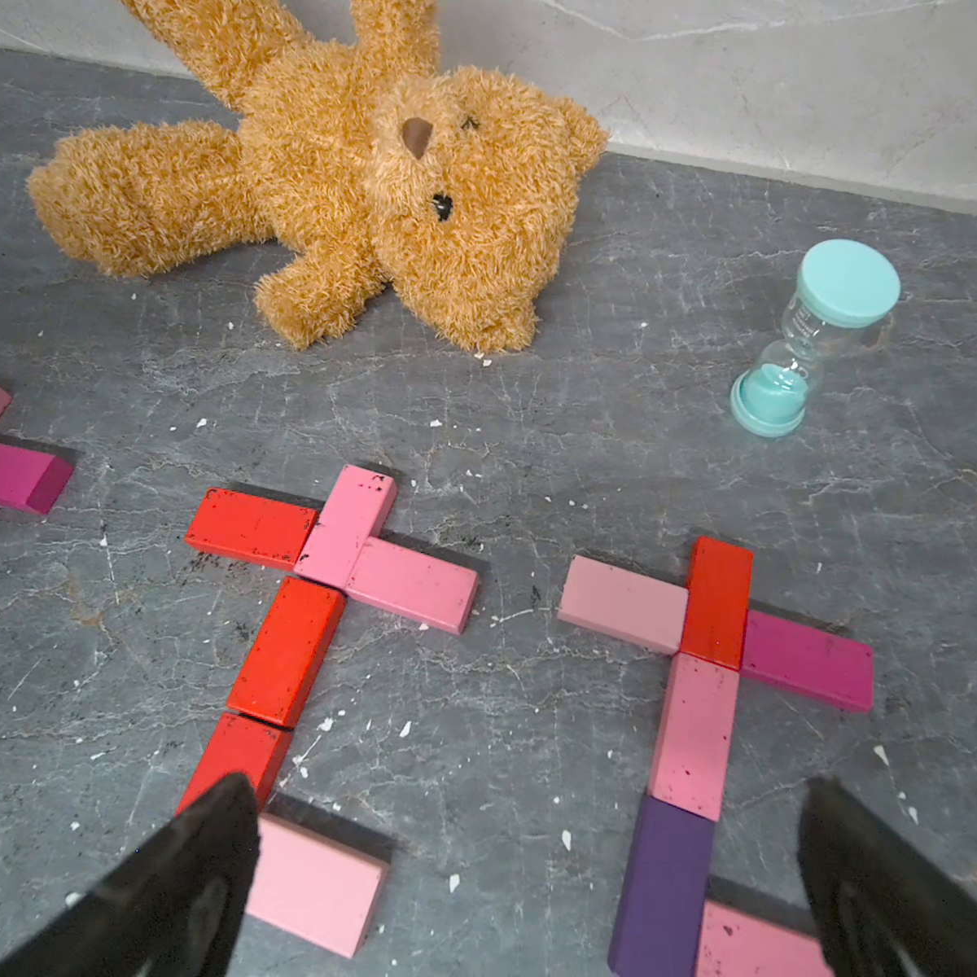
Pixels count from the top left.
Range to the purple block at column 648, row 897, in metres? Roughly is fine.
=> 0.22 m
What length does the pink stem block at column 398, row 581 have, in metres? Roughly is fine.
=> 0.06 m
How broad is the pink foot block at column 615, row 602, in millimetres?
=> 30 mm
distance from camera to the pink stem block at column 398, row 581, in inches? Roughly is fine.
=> 11 in
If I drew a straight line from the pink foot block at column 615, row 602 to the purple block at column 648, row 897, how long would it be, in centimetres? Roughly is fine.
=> 11 cm
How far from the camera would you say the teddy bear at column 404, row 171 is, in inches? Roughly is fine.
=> 11 in
